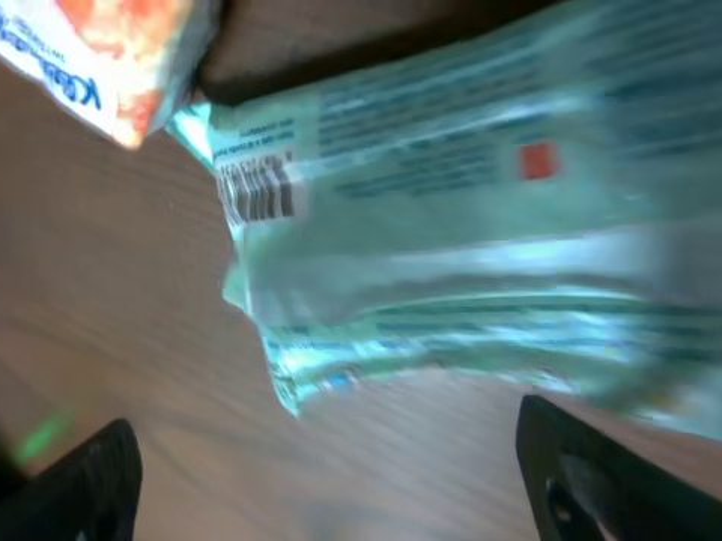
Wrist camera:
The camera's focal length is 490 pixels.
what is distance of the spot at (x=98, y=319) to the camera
19.0cm
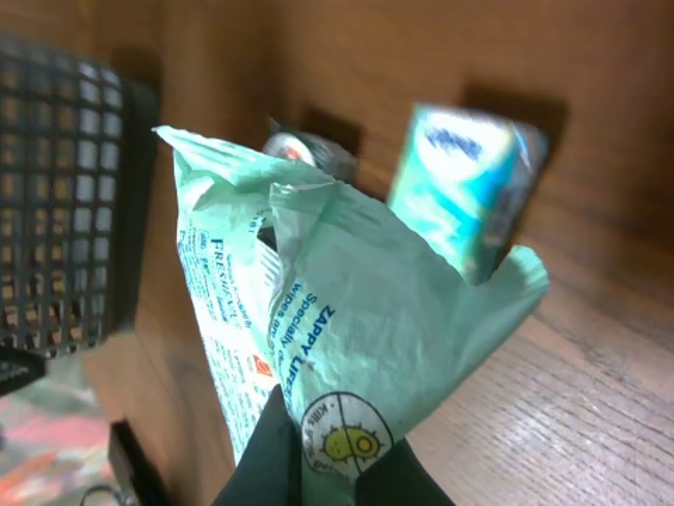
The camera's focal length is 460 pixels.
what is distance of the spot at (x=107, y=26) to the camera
63.8cm
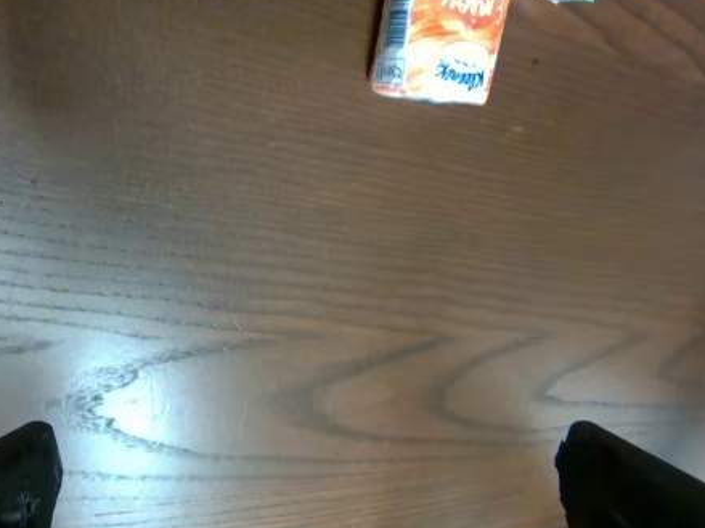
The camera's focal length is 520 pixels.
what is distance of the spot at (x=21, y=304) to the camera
20.8cm
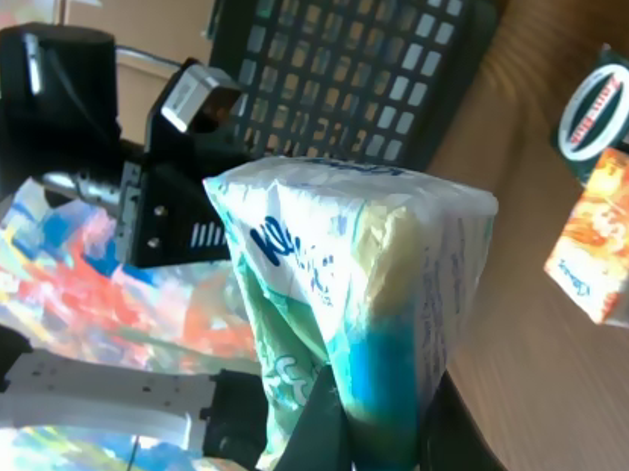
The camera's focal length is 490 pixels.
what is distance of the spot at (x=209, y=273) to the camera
115.6cm
